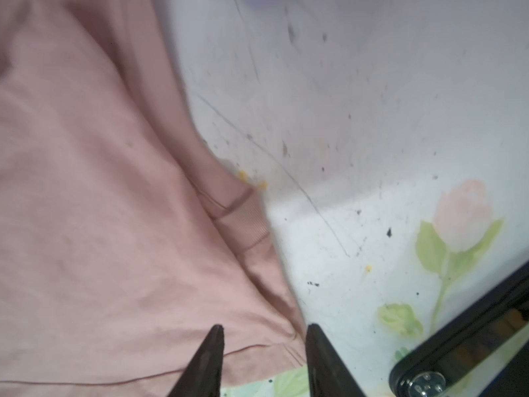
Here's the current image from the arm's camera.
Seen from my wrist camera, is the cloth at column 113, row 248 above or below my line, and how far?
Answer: up by 0.007 m
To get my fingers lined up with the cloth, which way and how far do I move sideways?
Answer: left by 0.090 m
